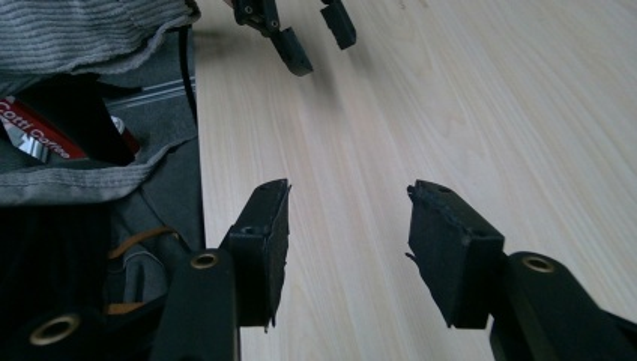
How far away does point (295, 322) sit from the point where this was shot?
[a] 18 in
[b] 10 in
b
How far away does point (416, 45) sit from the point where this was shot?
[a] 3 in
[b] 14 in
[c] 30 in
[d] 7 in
b
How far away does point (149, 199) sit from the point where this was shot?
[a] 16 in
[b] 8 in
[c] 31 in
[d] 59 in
a
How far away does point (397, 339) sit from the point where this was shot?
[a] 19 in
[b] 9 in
b
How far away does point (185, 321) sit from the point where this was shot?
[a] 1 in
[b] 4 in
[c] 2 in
c
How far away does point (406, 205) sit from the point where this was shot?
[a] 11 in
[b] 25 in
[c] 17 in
a
